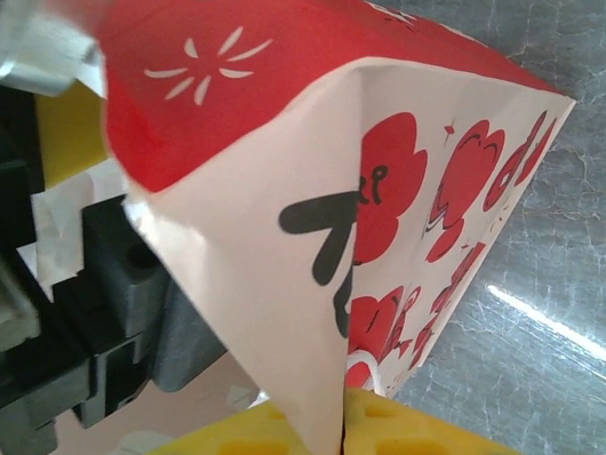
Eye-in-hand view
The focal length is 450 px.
The spot at pixel (167, 338) has a depth from the camera of 109 mm.
From the viewpoint, the spot at pixel (411, 394) is farther than the spot at pixel (156, 332) by approximately 237 mm.
Taking depth into account, the spot at pixel (156, 332) and the spot at pixel (167, 338) are 4 mm apart.
The distance from the spot at pixel (52, 349) to the spot at pixel (422, 399) is 306 mm.
The straight-line distance between the spot at pixel (547, 289) and the spot at pixel (411, 394) is 139 mm.
The spot at pixel (422, 399) is at a depth of 337 mm.
